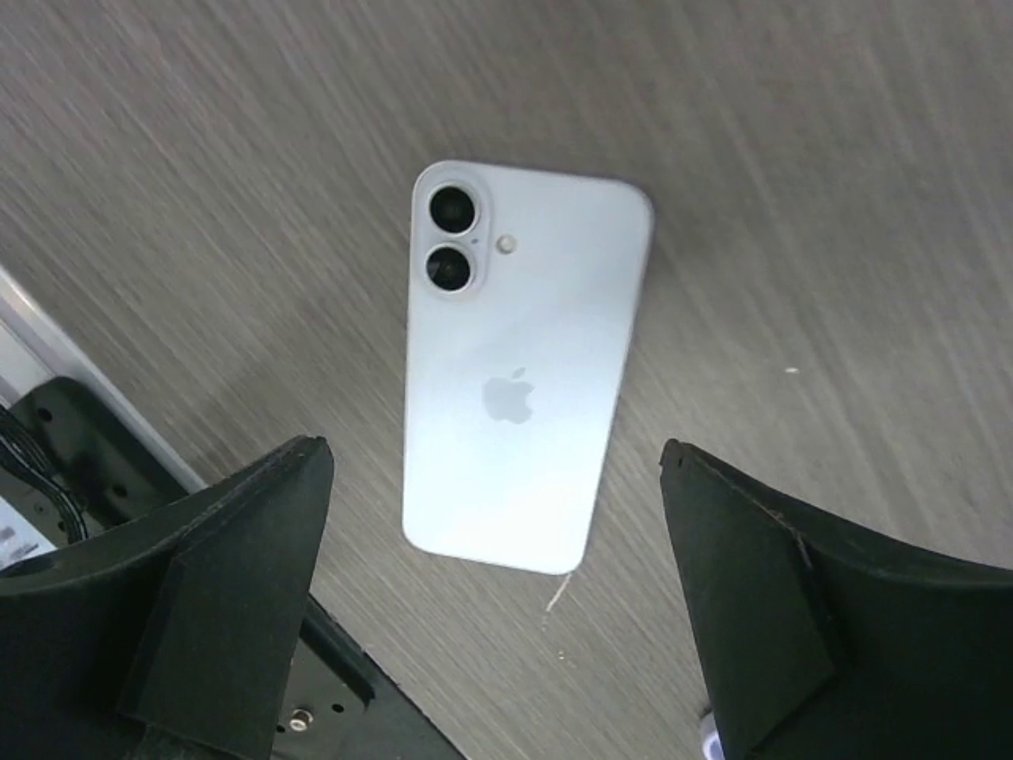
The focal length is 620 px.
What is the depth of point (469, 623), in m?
0.264
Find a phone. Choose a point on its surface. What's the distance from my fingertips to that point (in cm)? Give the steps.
Where the fingertips would meet: pixel (494, 459), depth ≈ 14.9 cm
Phone: pixel (529, 260), depth ≈ 18.7 cm
Ahead = object depth − fingertip depth = 18.7 − 14.9 = 3.8 cm
Right of the fingertips ≈ 1.0 cm
Down from the fingertips ≈ -5.5 cm
Straight-line distance = √(ahead² + right² + down²) = √(3.8² + 1.0² + (-5.5)²) = 6.8 cm
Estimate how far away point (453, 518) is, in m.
0.237
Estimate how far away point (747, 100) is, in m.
0.166
